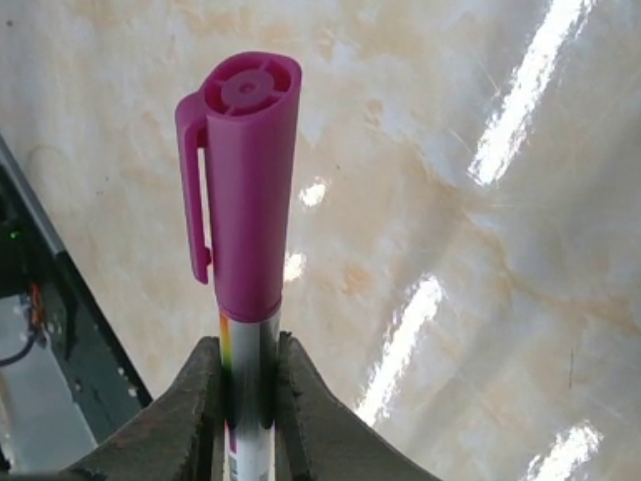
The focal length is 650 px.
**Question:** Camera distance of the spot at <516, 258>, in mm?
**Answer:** Measured from the camera, the spot at <516, 258> is 170 mm away.

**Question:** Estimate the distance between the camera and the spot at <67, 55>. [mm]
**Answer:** From the viewpoint of this photo, the spot at <67, 55> is 395 mm away.

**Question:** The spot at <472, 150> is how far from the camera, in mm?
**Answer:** From the viewpoint of this photo, the spot at <472, 150> is 174 mm away.

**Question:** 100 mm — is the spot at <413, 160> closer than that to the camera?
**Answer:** no

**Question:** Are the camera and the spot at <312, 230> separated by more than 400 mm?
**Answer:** no

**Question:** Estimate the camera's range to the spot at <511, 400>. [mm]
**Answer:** Along the camera's viewing axis, the spot at <511, 400> is 181 mm out.

